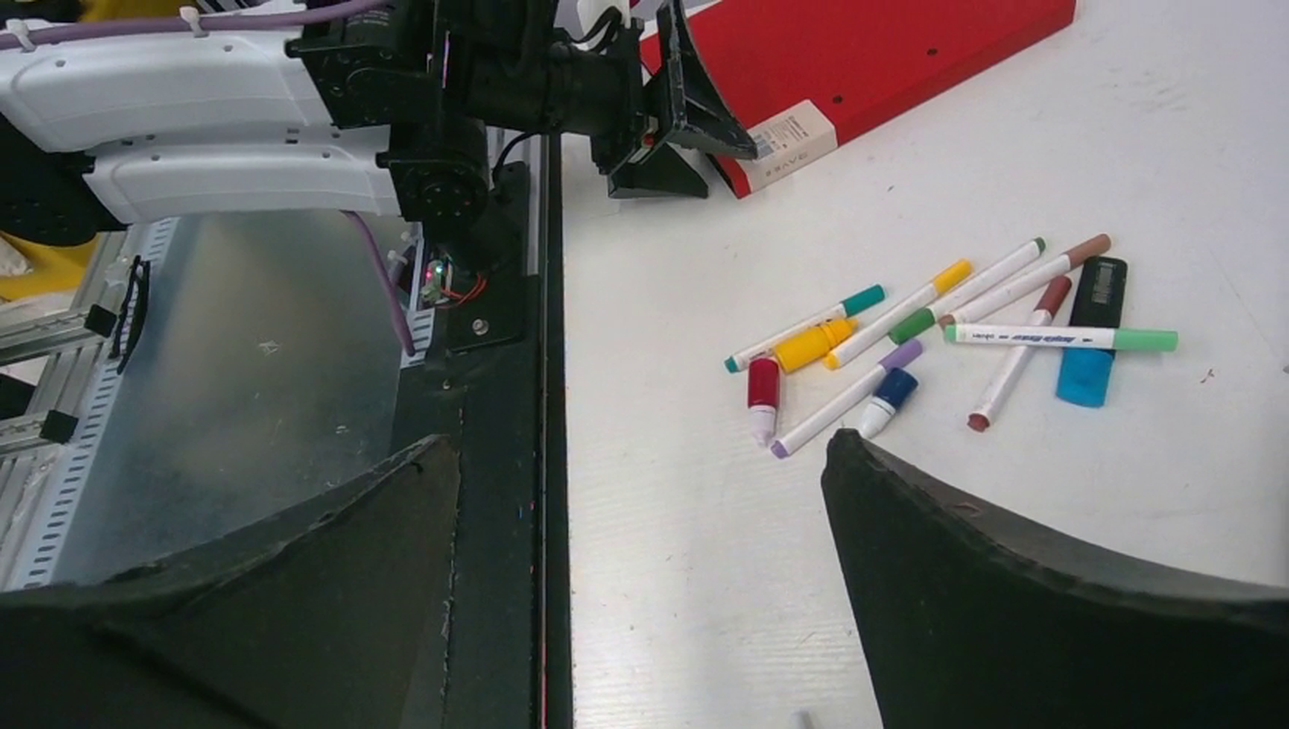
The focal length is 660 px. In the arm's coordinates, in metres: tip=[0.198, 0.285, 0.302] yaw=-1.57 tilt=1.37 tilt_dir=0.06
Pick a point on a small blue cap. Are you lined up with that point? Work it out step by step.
Small blue cap: pixel (1086, 363)
Where the gripper would land if it went straight down: (775, 614)
Gap right in the picture ≈ 0.200 m
Gap up in the picture ≈ 0.133 m
Picture right, in the arm's axes = (cos(yaw), sin(yaw)) = (cos(-1.57), sin(-1.57)) = (0.001, -1.000)
Picture up, in the arm's axes = (-sin(yaw), cos(yaw)) = (1.000, 0.001)
Move = gap right * picture right + gap up * picture up = 0.200 * (0.001, -1.000) + 0.133 * (1.000, 0.001) = (0.133, -0.200) m
Goal = tip + move = (0.198, 0.285) + (0.133, -0.200) = (0.331, 0.085) m
Length of the move = sqrt(0.133^2 + (-0.200)^2) = 0.240 m
Lined up (within 0.02 m)? 0.240 >= 0.02, so no
